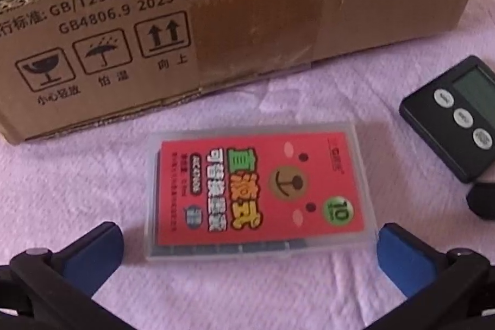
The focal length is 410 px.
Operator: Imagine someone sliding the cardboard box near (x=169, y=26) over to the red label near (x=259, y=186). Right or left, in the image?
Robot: right
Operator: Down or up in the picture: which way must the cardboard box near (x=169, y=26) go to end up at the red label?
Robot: down
